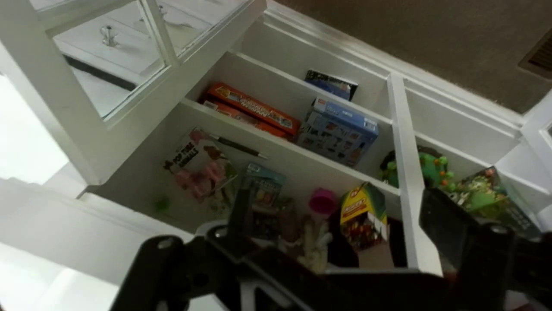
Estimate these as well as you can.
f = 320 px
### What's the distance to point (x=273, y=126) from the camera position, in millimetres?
roughly 886 millimeters

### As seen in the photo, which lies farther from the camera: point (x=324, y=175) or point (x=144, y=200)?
point (x=144, y=200)

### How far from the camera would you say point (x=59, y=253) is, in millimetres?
roughly 317 millimeters

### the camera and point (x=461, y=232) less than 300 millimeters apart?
yes

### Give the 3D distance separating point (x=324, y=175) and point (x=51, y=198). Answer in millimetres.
roughly 470 millimeters

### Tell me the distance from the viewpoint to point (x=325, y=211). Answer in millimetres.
roughly 708 millimeters

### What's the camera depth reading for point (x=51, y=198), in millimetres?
roughly 353 millimeters

